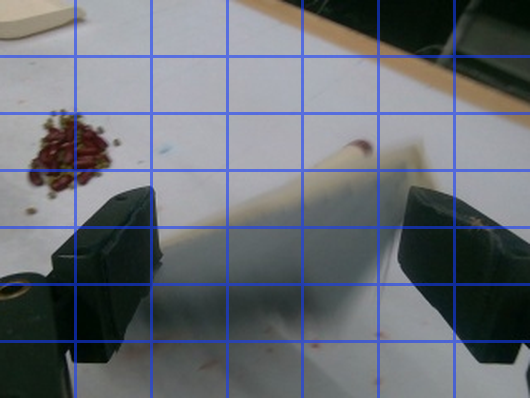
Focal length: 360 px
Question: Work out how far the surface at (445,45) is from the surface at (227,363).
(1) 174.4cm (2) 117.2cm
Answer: (1) 174.4cm

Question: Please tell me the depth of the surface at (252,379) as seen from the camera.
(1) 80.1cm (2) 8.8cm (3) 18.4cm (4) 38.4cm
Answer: (3) 18.4cm

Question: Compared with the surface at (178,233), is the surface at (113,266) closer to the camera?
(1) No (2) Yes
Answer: (2) Yes

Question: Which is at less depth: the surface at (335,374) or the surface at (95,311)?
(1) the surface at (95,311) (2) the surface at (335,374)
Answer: (1) the surface at (95,311)

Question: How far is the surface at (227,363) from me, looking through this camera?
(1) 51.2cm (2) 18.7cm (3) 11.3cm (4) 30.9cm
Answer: (2) 18.7cm

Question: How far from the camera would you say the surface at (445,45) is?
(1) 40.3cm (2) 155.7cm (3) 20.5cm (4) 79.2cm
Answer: (2) 155.7cm

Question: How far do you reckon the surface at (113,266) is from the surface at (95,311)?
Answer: 0.9cm

